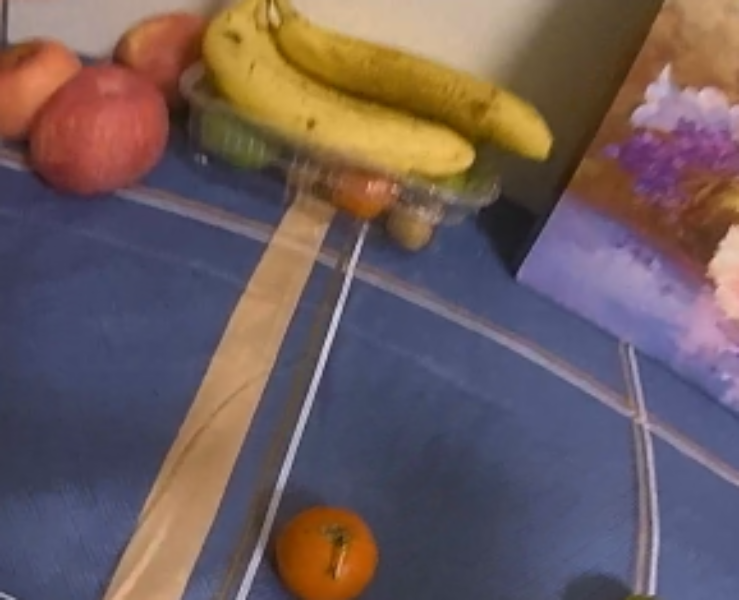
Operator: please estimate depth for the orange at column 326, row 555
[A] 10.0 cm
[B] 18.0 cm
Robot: [B] 18.0 cm
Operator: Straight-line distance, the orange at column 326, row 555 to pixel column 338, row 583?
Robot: 1.1 cm
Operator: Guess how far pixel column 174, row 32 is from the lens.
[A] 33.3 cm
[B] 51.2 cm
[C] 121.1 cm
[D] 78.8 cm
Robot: [A] 33.3 cm
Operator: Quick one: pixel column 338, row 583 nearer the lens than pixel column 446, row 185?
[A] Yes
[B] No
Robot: [A] Yes
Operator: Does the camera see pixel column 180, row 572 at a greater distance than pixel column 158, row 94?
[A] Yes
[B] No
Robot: [B] No
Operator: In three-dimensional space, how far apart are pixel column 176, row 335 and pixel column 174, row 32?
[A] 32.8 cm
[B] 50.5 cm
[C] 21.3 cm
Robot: [C] 21.3 cm
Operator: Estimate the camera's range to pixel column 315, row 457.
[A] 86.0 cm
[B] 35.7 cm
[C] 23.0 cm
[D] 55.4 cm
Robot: [C] 23.0 cm
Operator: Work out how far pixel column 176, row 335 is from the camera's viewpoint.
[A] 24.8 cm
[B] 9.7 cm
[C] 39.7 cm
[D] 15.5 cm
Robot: [A] 24.8 cm
